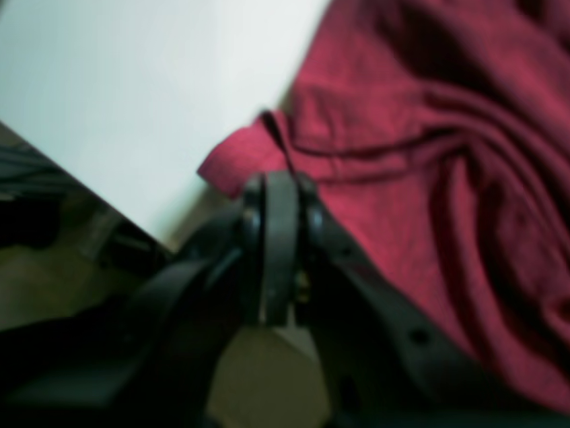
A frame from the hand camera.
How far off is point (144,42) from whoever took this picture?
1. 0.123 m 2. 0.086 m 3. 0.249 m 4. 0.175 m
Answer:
4.
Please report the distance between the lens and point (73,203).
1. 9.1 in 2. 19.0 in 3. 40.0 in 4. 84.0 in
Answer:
3.
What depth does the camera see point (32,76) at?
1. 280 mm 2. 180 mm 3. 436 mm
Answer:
2.
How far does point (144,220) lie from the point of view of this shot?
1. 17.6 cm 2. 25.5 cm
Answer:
1.
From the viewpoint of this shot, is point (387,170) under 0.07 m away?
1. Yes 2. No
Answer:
2.
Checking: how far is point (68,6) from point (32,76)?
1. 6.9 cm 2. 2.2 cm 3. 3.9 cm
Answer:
3.
